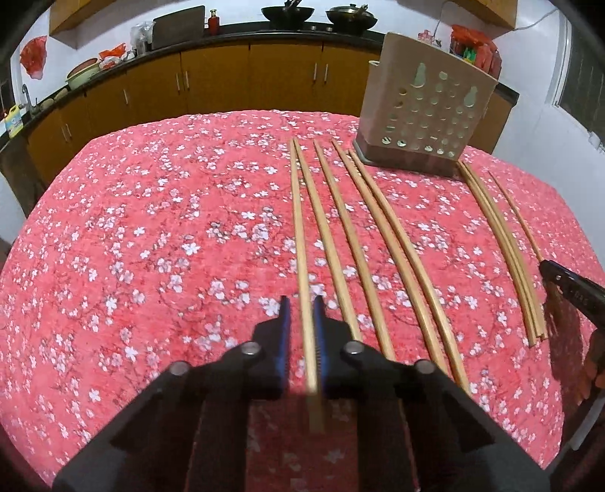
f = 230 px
the point at (189, 106) farther than the point at (389, 310) by: 0.916 meters.
dist the point at (496, 202) to the point at (258, 218): 0.300 meters.
z offset the point at (496, 202) from the point at (155, 265): 0.088 meters.
